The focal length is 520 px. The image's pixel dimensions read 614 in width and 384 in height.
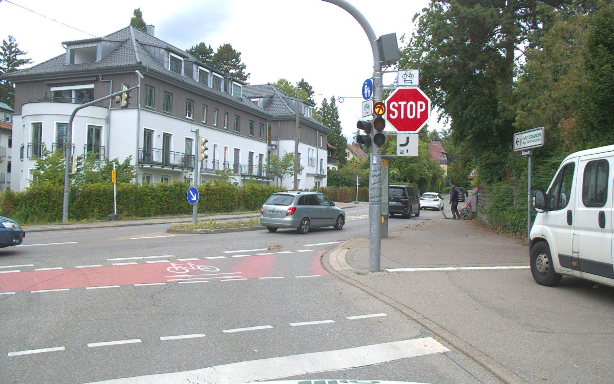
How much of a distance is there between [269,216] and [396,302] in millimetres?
11217

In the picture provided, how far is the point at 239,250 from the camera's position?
1328cm

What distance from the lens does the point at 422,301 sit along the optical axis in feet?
24.1

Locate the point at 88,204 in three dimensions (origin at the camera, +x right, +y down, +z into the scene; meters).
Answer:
(-11.84, 0.82, 27.39)

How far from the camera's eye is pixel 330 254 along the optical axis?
505 inches

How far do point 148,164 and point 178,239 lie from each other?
21923mm

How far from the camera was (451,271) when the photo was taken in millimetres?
10074

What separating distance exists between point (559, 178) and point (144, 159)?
3271 cm

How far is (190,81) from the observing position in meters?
42.4

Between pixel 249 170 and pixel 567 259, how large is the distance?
4477cm

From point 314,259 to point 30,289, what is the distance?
19.7ft

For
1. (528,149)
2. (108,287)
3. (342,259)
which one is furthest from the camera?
(528,149)

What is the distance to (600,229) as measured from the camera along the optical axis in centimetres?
719

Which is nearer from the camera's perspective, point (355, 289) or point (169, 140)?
point (355, 289)

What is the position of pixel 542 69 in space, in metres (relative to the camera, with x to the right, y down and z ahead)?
(6.86, -3.38, 15.35)

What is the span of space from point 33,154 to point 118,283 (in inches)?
1275

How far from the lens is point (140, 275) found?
29.9 ft

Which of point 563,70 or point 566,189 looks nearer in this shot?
point 566,189

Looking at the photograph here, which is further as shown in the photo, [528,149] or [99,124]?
[99,124]

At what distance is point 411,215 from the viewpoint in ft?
101

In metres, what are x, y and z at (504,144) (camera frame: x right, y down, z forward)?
(8.57, -1.88, 22.98)

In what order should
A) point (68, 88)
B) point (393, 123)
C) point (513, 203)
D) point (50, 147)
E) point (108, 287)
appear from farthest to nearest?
point (68, 88) > point (50, 147) > point (513, 203) > point (393, 123) > point (108, 287)

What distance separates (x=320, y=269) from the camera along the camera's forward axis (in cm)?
1038
